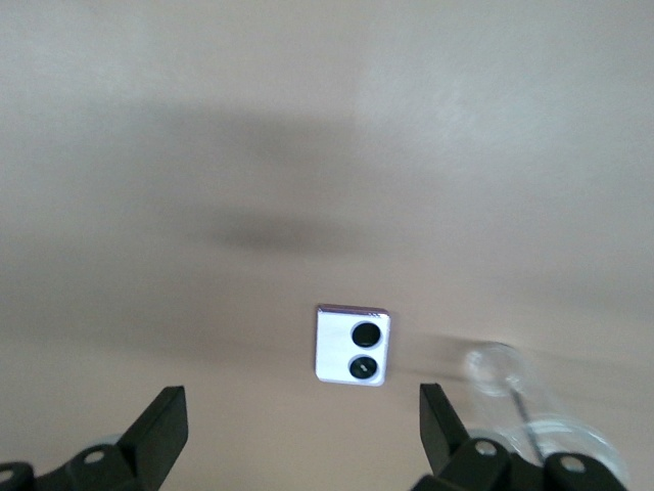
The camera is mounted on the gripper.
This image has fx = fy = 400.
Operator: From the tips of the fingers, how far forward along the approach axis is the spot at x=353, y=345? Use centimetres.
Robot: 25 centimetres from the fingertips.
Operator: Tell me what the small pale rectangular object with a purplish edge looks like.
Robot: It is a flat, glossy device with two round black circles that look like camera lenses, possibly a compact phone.
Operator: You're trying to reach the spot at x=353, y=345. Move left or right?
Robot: right
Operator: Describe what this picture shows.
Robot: A small pale device with two dark circles sits on a plain beige surface near a clear rounded object, with black gripper fingers at the bottom edge.
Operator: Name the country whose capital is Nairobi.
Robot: Kenya
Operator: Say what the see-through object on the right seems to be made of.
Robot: Clear glass or plastic
